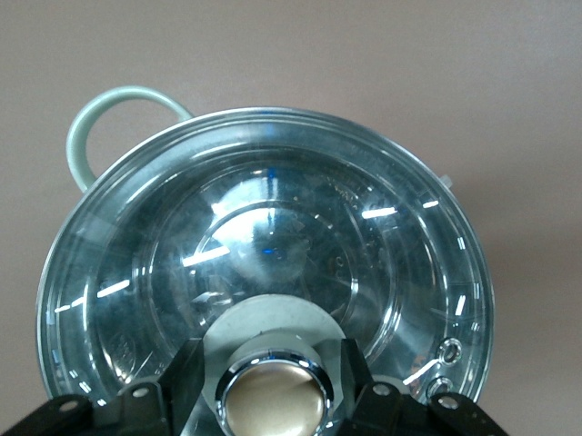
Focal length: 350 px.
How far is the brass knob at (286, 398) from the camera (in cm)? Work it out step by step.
Actual size ≈ 3.7 cm
Edge pixels: (224, 398), (325, 398)
Size in the image = 325 − 224 = 101 px
Depth = focal length × actual size ÷ size in the image = 350 × 3.7 ÷ 101 = 12.8 cm
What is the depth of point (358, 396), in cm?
11.5
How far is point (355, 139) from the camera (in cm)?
17.2
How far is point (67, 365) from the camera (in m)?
0.19
